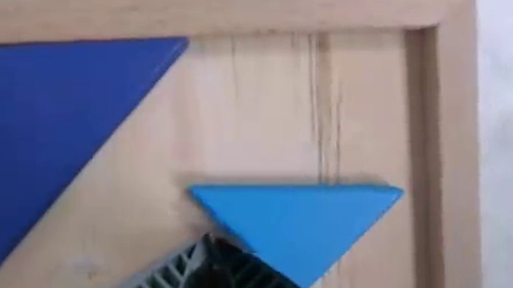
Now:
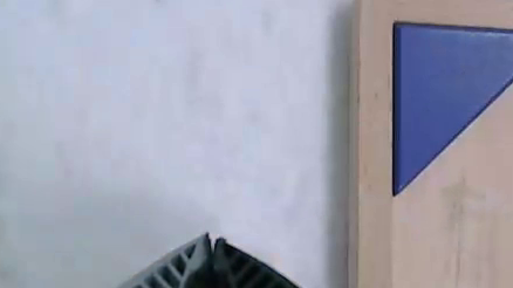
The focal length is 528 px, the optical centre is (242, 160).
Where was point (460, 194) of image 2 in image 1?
[89, 258]
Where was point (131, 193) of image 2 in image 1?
out of view
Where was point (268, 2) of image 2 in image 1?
out of view
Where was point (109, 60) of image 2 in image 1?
out of view
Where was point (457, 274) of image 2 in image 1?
out of view
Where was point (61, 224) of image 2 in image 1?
out of view
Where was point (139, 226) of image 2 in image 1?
out of view
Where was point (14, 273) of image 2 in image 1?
out of view
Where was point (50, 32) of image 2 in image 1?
out of view
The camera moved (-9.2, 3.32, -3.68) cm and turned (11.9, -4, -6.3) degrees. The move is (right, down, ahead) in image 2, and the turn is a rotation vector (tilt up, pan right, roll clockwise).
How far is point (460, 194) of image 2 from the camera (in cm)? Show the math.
Match in image 1: (89, 258)
Lens distortion: small
Corrected for the turn = (89, 258) rotated by (-11.9, 4, 6.3) degrees = (104, 358)
Disparity in x = 104 - 460 = -356 px
Pixels from centre = 104 - 242 = -138 px
Depth = (focal length * move right - pixels from centre * move ahead) / disparity = (528 * (-9.2) - (-138) * (-3.68)) / (-356) = (-4857.6 - 507.84) / (-356) = -5365.44 / (-356) = 15.1 cm
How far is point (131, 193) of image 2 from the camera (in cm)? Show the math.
Match in image 1: out of view, so can't triangulate
Depth ~ 14.9 cm
